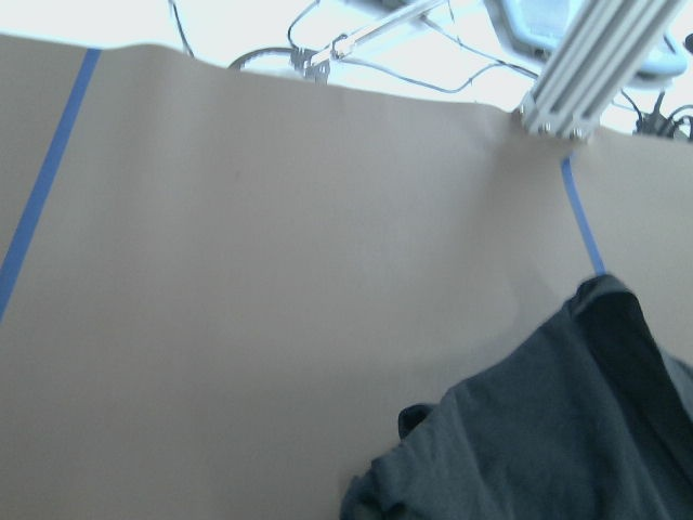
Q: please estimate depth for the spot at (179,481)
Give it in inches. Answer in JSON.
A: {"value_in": 9.0}
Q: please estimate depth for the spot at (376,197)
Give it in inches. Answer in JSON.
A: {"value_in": 13.4}
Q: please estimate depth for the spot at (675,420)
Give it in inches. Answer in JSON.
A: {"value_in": 11.5}
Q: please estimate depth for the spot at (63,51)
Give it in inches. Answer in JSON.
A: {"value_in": 13.6}
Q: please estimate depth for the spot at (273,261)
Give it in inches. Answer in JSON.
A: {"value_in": 11.8}
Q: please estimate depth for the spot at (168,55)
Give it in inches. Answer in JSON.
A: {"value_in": 14.4}
